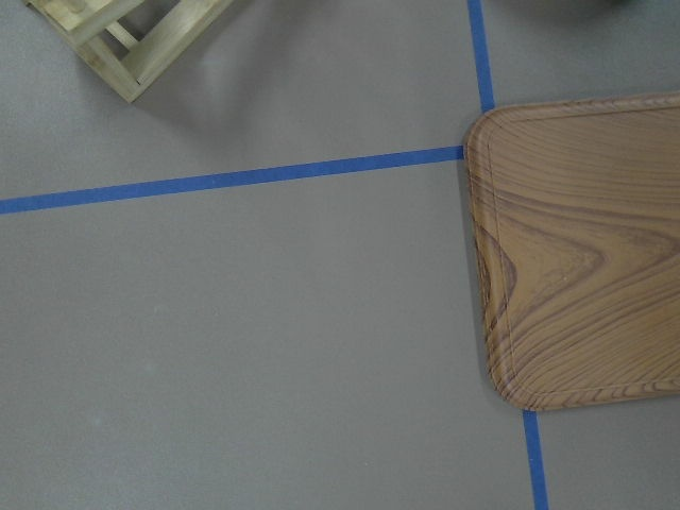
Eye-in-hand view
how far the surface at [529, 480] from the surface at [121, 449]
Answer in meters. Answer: 0.287
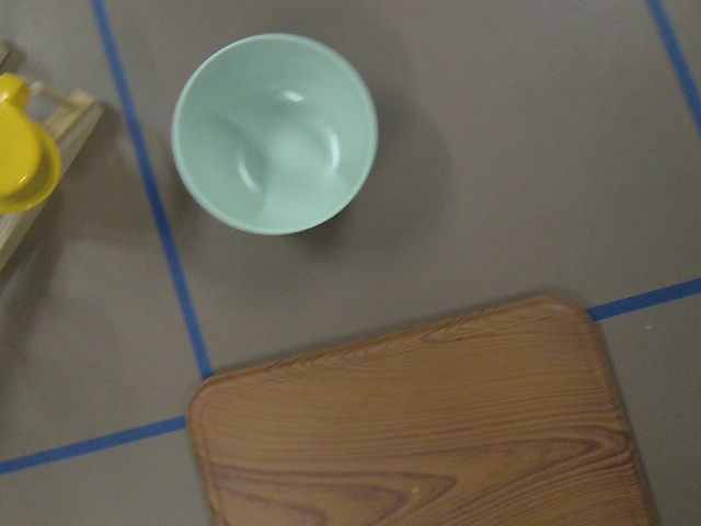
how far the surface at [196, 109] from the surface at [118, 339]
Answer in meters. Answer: 0.187
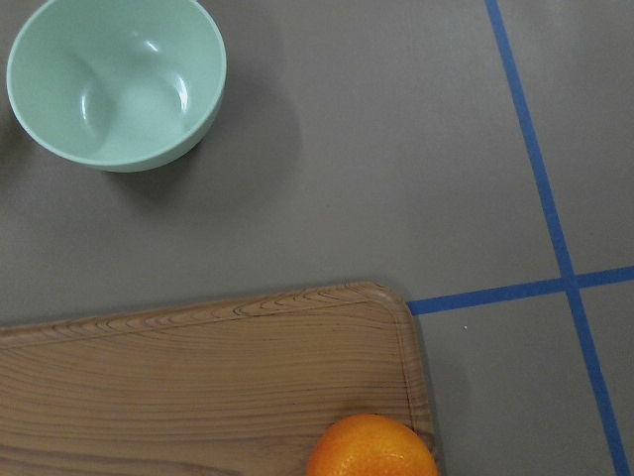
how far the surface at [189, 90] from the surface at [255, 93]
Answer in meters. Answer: 0.048
